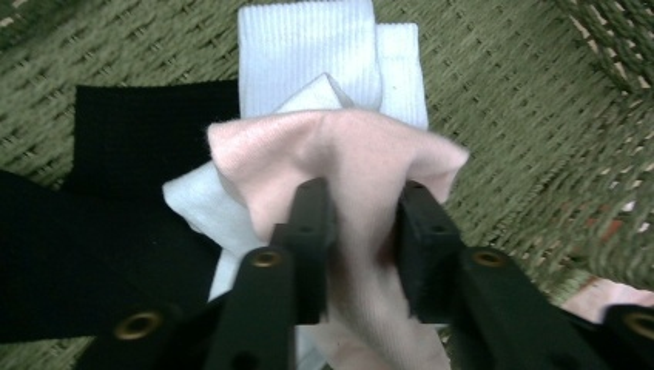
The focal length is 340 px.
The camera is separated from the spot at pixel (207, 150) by 169 millimeters.
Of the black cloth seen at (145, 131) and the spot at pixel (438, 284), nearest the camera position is the spot at pixel (438, 284).
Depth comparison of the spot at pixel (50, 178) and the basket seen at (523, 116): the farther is the basket seen at (523, 116).
